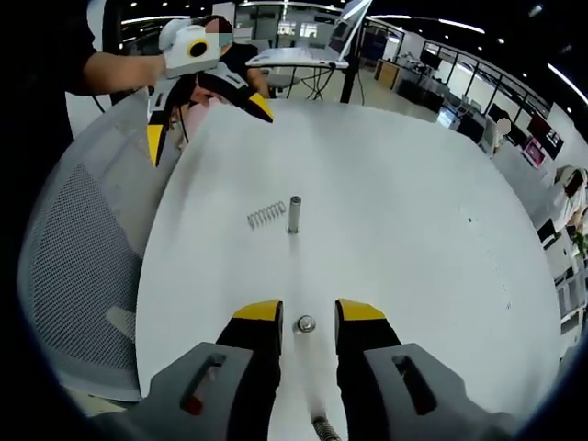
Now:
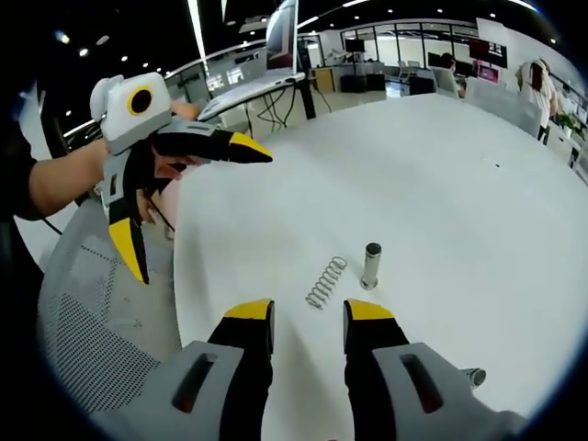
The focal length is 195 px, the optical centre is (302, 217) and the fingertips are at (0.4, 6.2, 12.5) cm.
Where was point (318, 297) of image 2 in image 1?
[255, 220]
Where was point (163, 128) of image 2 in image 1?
[209, 70]
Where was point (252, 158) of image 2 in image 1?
[260, 115]
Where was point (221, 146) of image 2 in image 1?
[243, 99]
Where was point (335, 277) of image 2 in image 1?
[274, 214]
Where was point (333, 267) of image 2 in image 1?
[276, 208]
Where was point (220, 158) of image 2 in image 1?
[239, 106]
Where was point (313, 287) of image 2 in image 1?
[256, 212]
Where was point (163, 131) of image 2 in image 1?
[208, 72]
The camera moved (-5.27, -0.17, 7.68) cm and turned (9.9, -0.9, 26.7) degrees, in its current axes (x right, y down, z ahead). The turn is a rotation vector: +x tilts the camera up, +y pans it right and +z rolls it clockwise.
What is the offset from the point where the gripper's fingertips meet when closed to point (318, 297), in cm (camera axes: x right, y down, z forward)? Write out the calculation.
Match in image 1: (255, 220)
Lens distortion: small
Corrected for the turn = (255, 220) rotated by (-9.9, 0.9, -26.7) degrees = (271, 274)
Shift in x = 271 - 318 = -47 px
Pixels from centre = 271 - 302 = -31 px
Depth = (focal length · move right - pixels from centre · move ahead) / shift = (195 · (-5.27) - (-31) · 7.68) / (-47) = (-1027.65 - (-238.08)) / (-47) = -789.57 / (-47) = 16.8 cm
Right of the camera ≈ 1.5 cm
Down from the camera ≈ 7.4 cm
Offset = (right, down, depth) - fingertips = (1.5, 7.4, 16.8) - (0.4, 6.2, 12.5) = (1.1, 1.2, 4.3) cm
Would closing now pinch that exact spot? no
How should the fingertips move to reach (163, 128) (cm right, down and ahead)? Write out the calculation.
Match in image 1: (209, 70)
Lens distortion: too large to triangulate
Estimated depth ≈ 15.0 cm
Right of the camera ≈ -14.4 cm
Down from the camera ≈ -9.3 cm
Offset = (right, down, depth) - fingertips = (-14.4, -9.3, 15.0) - (0.4, 6.2, 12.5) = (-14.8, -15.5, 2.5) cm
Would closing now pinch that exact spot? no
